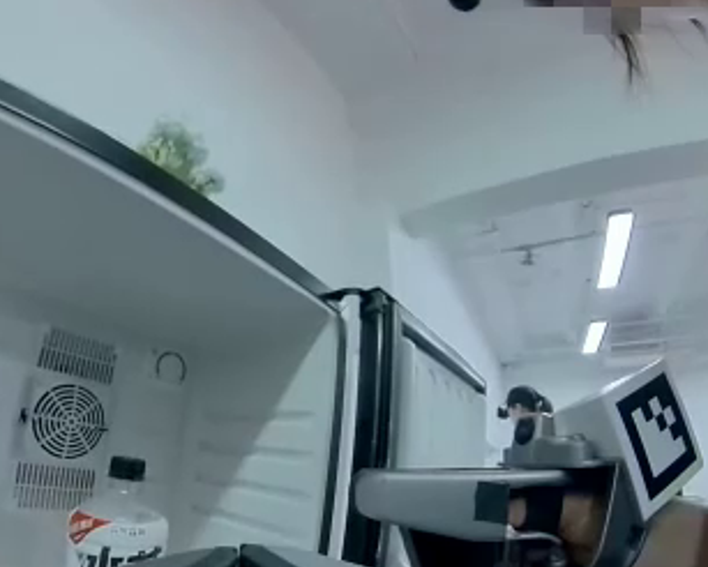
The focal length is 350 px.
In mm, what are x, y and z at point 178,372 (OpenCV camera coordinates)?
(-229, 113, 408)

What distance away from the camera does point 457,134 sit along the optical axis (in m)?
1.780

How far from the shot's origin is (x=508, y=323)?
4867mm

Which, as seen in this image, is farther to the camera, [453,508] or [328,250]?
[328,250]

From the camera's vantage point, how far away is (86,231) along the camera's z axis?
21.2cm

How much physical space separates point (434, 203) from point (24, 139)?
5.497 ft

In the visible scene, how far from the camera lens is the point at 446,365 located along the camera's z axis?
0.523 meters

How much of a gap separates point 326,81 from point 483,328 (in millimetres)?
3554

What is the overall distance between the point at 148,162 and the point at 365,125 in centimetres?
209.9

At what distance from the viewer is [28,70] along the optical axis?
22.40 inches

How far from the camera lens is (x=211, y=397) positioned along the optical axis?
401mm

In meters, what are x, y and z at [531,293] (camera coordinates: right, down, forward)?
(2.113, 0.062, 4.233)

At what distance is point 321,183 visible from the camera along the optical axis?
1681 millimetres

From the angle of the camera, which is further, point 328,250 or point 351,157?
point 351,157

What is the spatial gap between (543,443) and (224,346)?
1.173 ft

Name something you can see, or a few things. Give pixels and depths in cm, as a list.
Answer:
- round fan grille (61, 422): 24.9 cm

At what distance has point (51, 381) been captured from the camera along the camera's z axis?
25.8cm

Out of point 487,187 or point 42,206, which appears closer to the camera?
point 42,206
